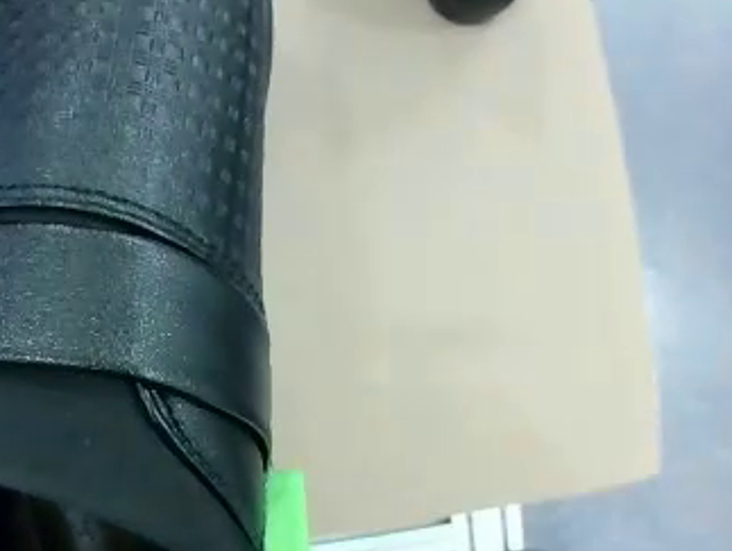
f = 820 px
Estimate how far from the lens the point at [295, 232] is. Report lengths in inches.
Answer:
Looks like 20.8 inches.
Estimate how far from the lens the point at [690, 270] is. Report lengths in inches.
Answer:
Looks like 61.8 inches.
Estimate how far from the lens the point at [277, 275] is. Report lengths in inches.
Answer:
Looks like 20.6 inches.
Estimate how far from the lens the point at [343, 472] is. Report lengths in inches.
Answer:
Looks like 20.4 inches.
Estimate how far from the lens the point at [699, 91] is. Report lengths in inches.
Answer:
Looks like 64.1 inches.
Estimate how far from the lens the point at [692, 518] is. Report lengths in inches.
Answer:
Looks like 59.7 inches.
